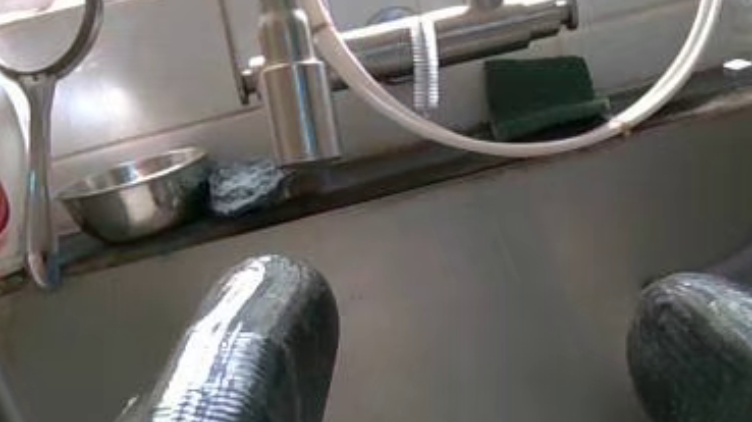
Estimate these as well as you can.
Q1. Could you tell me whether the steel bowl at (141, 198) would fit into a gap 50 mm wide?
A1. no

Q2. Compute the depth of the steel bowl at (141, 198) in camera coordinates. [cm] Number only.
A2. 43.6

